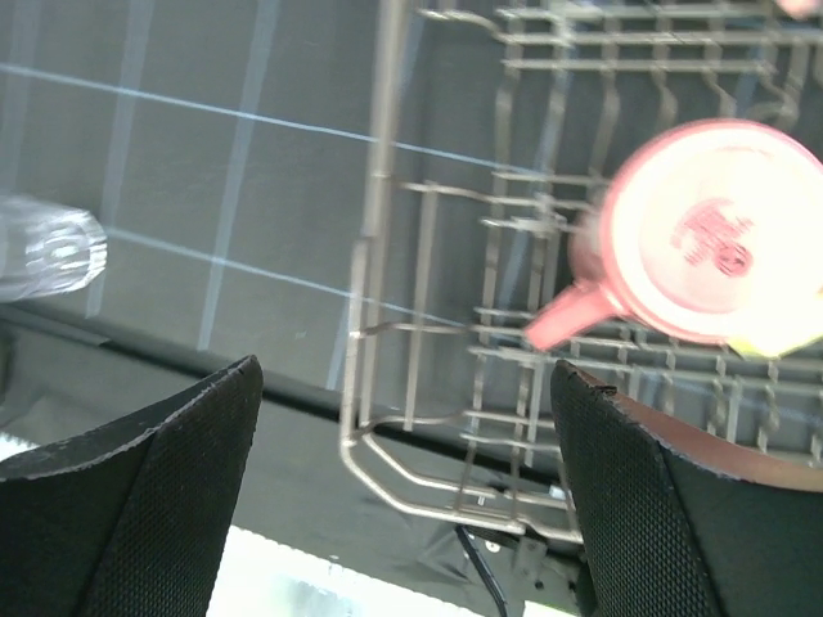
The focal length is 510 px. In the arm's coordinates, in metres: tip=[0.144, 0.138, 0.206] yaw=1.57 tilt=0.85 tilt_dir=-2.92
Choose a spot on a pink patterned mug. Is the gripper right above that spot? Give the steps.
Pink patterned mug: at (701, 241)
Spot straight below the gripper: (480, 321)
Error right in the picture ≈ 0.099 m
Error up in the picture ≈ 0.041 m
Picture right, in the arm's axes = (cos(yaw), sin(yaw)) = (cos(1.57), sin(1.57)) = (0.001, 1.000)
Picture up, in the arm's axes = (-sin(yaw), cos(yaw)) = (-1.000, 0.001)
Move = error right * picture right + error up * picture up = 0.099 * (0.001, 1.000) + 0.041 * (-1.000, 0.001) = (-0.041, 0.099) m
New position = tip + move = (0.144, 0.138) + (-0.041, 0.099) = (0.103, 0.237) m
Distance to move = sqrt((-0.041)^2 + 0.099^2) = 0.107 m
Lined up (within 0.02 m)? 0.107 >= 0.02, so no
